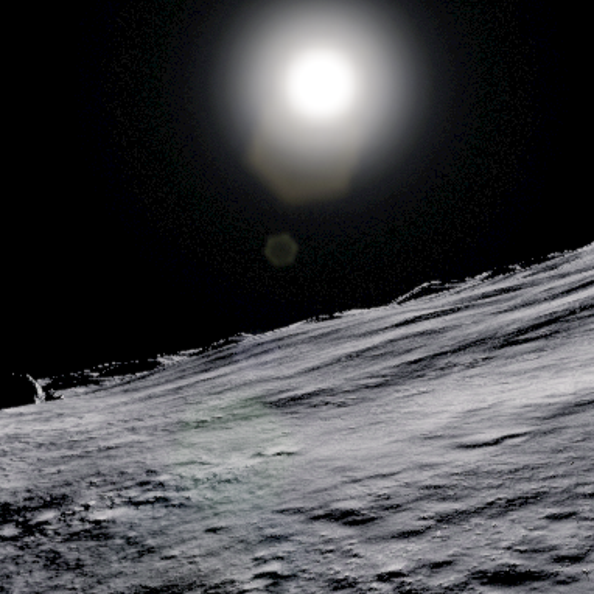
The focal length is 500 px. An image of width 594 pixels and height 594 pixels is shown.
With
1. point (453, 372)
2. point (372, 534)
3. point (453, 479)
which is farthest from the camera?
point (453, 372)

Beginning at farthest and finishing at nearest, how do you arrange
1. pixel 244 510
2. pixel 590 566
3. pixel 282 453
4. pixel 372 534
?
pixel 282 453 > pixel 244 510 > pixel 372 534 > pixel 590 566

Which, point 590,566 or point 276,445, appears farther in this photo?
point 276,445

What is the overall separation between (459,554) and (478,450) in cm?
533

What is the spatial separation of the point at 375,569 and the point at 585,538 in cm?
338

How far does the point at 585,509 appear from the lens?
8.90 meters

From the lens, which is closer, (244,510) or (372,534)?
(372,534)

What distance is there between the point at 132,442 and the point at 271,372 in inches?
910

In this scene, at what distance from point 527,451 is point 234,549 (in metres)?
7.39

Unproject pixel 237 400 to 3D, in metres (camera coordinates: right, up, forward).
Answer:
(-4.46, -7.62, 35.96)

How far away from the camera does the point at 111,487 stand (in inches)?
800

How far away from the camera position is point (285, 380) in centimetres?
4115

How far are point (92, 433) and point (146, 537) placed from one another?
2522cm

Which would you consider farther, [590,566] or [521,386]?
[521,386]

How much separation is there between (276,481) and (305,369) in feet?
94.7

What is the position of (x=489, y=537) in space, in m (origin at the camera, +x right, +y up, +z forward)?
(3.30, -4.20, 8.86)

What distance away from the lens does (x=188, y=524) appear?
46.1ft

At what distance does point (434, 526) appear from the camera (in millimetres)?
9834

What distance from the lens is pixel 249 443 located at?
22.2 meters

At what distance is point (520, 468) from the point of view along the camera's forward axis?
37.6 ft

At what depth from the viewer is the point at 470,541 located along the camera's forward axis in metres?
8.88

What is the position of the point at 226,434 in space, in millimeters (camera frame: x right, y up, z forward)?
(-3684, -7097, 25230)

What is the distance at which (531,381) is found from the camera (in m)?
19.9
